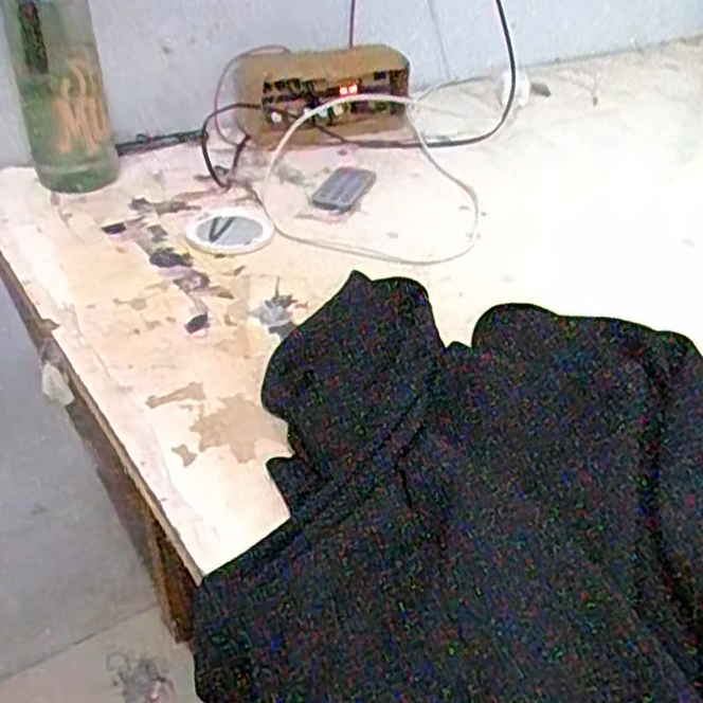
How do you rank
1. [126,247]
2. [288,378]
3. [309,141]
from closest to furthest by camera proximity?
[288,378], [126,247], [309,141]

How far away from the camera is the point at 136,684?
1094 millimetres

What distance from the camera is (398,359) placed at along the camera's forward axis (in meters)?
0.461

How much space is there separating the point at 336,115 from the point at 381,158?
0.070 m

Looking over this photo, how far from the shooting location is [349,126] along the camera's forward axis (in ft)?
2.669

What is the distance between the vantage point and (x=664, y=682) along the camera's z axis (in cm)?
36.3

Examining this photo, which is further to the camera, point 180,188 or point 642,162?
point 642,162

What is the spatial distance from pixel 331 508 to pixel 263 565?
0.044 meters

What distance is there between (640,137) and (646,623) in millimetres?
635

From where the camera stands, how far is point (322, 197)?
685 millimetres

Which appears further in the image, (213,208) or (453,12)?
(453,12)

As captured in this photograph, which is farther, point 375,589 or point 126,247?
point 126,247

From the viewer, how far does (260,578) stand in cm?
36.6

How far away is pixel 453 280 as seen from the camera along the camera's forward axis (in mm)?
599

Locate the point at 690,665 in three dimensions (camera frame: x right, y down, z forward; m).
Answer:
(0.167, 0.155, 0.365)

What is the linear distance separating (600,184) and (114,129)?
1.592ft

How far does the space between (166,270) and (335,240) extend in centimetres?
14.2

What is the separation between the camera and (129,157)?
0.767 metres

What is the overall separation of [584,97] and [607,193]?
10.29 inches

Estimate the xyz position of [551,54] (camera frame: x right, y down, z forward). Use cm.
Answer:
(29.4, -43.8, 109.0)

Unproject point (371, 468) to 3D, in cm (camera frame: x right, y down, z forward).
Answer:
(1.0, 6.2, 39.0)

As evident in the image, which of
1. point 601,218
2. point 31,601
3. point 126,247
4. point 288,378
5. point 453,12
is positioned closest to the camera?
point 288,378

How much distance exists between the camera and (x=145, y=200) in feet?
2.244
